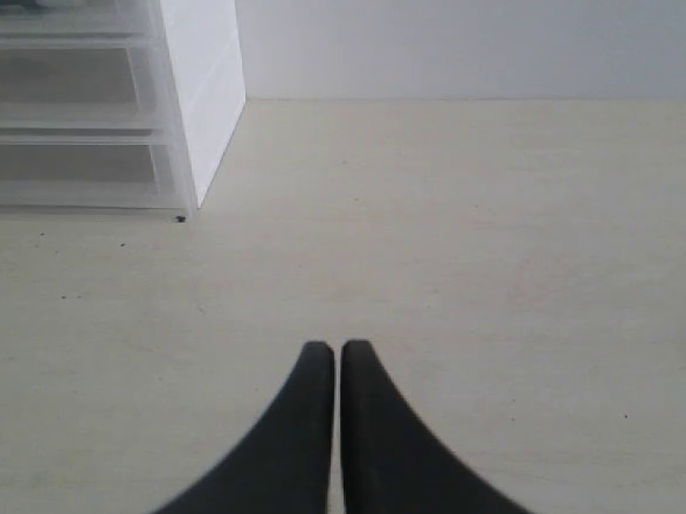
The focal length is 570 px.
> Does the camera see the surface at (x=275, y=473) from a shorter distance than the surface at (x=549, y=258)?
Yes.
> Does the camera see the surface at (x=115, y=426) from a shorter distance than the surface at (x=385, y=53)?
Yes.
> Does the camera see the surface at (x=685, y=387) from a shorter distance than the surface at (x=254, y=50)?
Yes.
